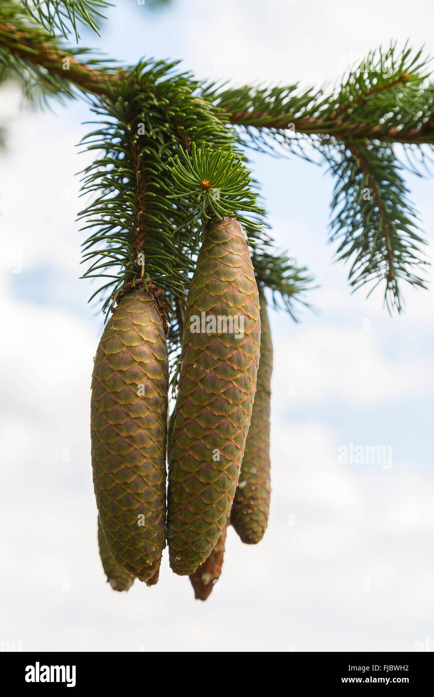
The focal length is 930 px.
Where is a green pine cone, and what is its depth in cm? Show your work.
Location: (212, 394)
Edge pixels: (192, 572), (231, 218)
Apparent size = sqrt((231 - 192)^2 + (572 - 218)^2) = 356 px
True size: about 12.8 cm
Distance from the camera = focal length * true size / apparent size = 930 * 12.8 / 356 = 33.4 cm
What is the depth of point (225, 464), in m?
0.332
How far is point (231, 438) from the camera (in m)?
0.332
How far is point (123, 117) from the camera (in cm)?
39.8
